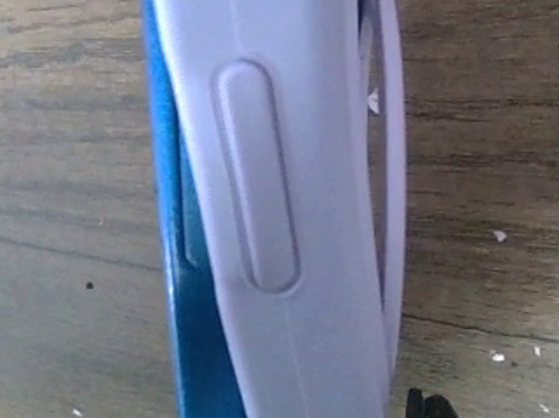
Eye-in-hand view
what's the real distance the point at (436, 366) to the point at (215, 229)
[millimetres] roughly 109 millimetres
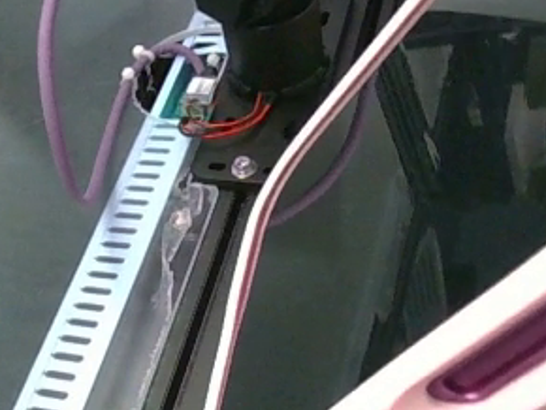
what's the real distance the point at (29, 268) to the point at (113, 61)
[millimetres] roughly 189 millimetres
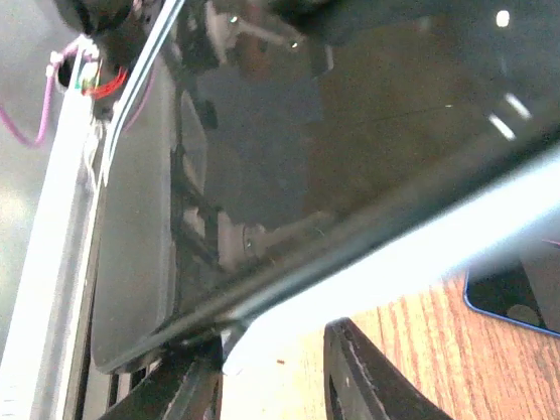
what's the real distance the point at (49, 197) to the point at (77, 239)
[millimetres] roughly 66 millimetres
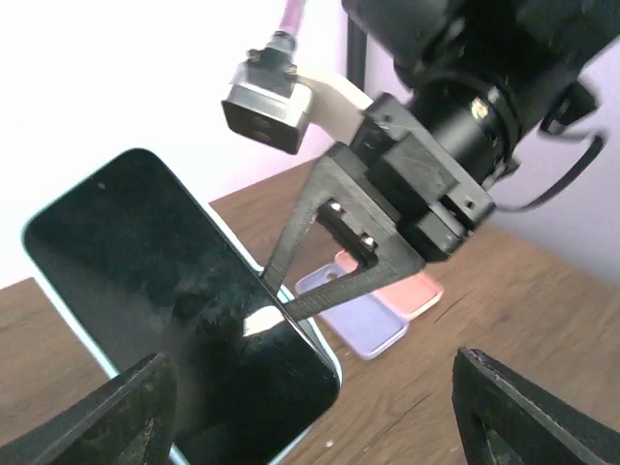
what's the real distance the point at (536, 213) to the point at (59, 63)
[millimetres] roughly 728 millimetres
